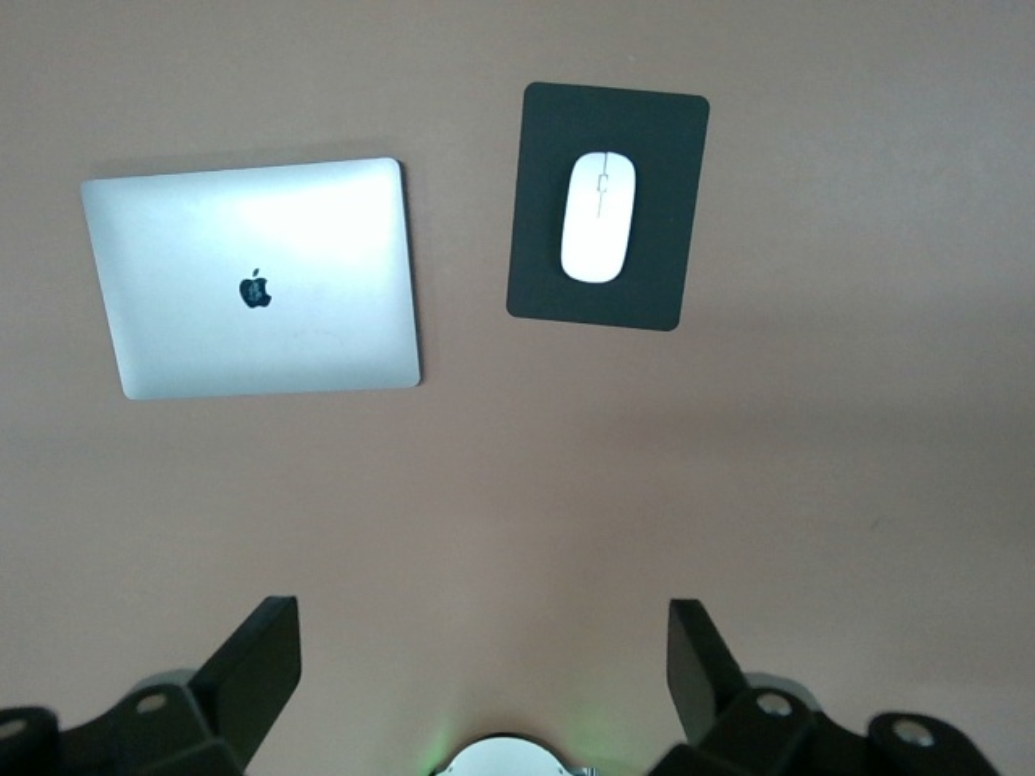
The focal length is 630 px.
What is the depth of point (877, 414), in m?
0.609
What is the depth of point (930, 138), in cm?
55.0
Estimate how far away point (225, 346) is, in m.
0.613
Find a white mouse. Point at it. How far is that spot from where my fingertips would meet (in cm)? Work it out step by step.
Where the fingertips would meet: at (483, 631), depth ≈ 16.4 cm
White mouse: at (602, 189), depth ≈ 54.6 cm
Forward = object depth - fingertip depth = 54.6 - 16.4 = 38.2 cm
Right of the fingertips ≈ 8.0 cm
Down from the fingertips ≈ -24.1 cm
Straight-line distance = √(forward² + right² + down²) = √(38.2² + 8.0² + (-24.1)²) = 45.9 cm
